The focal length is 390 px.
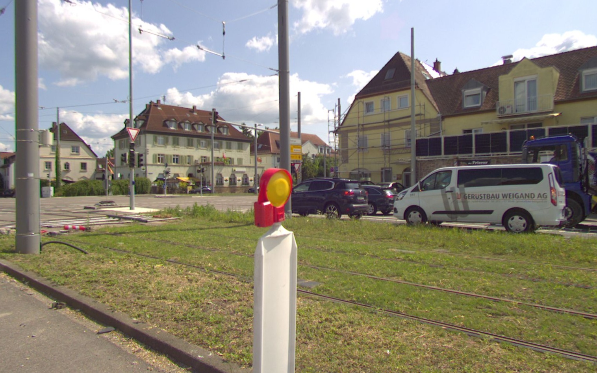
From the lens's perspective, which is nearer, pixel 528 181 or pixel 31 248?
pixel 31 248

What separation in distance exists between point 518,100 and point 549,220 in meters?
17.8

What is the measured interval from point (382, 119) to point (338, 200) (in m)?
20.4

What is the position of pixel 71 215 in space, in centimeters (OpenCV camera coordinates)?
(-1132, 140, 1923)

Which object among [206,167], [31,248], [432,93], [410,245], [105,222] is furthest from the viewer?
[206,167]

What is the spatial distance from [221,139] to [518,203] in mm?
66752

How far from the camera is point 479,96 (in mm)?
28443

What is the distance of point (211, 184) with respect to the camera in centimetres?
6732

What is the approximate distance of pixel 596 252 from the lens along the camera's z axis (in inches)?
320

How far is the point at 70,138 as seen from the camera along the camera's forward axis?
71.7 m

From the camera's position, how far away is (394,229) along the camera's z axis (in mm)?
11466

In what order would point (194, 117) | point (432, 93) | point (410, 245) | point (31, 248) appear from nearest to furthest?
point (31, 248) → point (410, 245) → point (432, 93) → point (194, 117)

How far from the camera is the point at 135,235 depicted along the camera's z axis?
460 inches

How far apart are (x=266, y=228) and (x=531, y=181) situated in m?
7.83

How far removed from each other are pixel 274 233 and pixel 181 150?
2378 inches

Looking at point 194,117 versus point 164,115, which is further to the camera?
point 194,117

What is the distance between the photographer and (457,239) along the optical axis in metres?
9.95

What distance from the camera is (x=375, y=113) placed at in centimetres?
3401

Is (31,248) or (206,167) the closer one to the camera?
(31,248)

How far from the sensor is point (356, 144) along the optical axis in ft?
116

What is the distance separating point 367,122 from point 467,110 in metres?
8.49

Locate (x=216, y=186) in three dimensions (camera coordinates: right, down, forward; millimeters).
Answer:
(-14293, 57, 68034)

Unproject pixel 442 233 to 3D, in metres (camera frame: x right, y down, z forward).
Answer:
(3.86, 1.24, 10.80)
